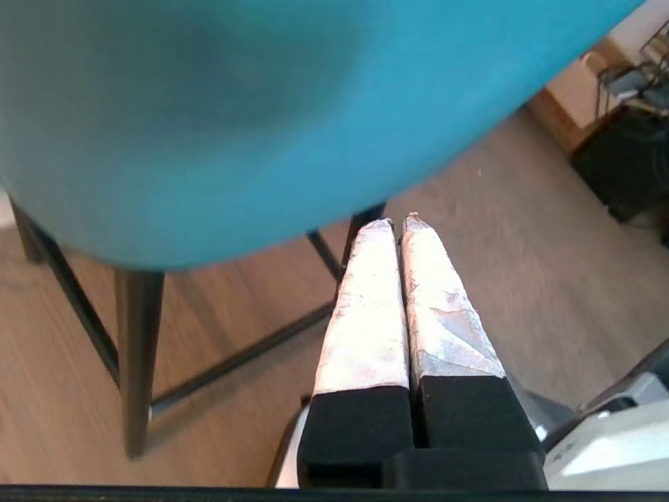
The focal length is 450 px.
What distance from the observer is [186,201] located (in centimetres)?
20.1

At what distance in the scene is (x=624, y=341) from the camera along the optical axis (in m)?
1.15

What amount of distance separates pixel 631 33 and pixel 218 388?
1.76 meters

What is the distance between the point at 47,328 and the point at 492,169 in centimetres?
117.3

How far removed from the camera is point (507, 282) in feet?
3.73

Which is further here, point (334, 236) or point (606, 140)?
point (606, 140)

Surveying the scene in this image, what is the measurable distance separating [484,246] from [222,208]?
1062 millimetres

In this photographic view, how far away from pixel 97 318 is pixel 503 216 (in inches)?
40.59

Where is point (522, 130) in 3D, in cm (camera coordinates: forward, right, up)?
(150.8, 63.2, 40.7)

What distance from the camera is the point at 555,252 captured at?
4.086 ft

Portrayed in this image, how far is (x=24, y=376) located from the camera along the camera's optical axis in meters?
0.73

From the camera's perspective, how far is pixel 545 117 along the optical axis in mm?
1533

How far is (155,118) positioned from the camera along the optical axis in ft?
0.50

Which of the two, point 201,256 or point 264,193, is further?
point 201,256

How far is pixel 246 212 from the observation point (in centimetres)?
22.0

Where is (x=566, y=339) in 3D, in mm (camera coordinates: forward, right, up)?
(1097, 575, -220)

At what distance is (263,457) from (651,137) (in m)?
1.34

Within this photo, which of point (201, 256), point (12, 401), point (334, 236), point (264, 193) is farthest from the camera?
point (334, 236)

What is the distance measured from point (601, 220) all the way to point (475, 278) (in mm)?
576

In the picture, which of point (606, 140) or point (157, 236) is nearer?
point (157, 236)

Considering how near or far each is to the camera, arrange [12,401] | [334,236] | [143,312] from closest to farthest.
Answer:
[143,312] → [12,401] → [334,236]

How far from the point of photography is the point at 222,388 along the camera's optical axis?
0.81 meters

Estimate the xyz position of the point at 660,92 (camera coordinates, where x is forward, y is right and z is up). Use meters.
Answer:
(1.264, 0.935, 0.456)
